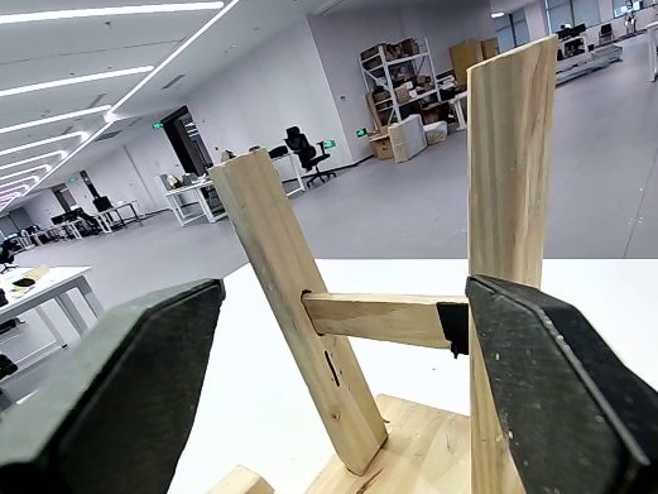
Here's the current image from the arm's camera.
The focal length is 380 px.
Behind the surface at (172,473), at a greater camera distance, sits the surface at (484,96), by 4.3 centimetres.
Of the surface at (505,355) and the surface at (286,473), the shallower in depth is the surface at (505,355).
From where the picture was taken, the surface at (177,360) is about 7.6 centimetres away.
